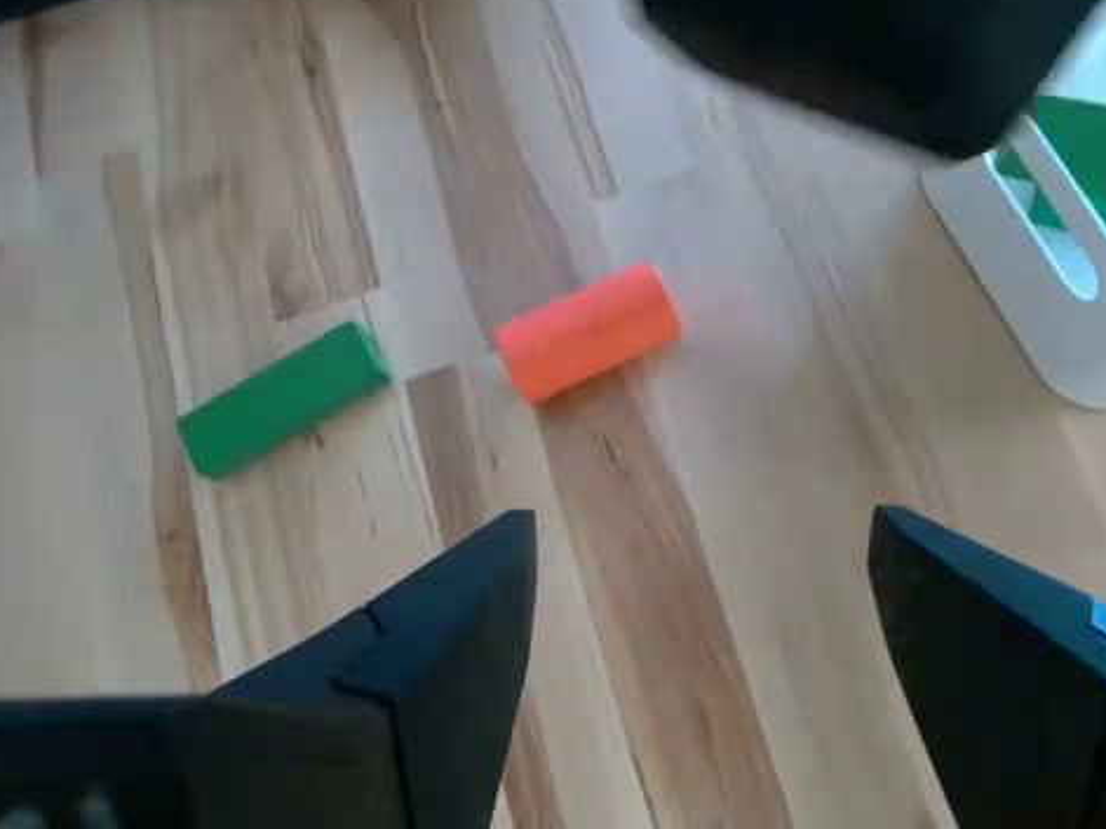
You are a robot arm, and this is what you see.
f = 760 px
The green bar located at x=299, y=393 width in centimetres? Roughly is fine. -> 3
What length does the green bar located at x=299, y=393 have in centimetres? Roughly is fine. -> 8
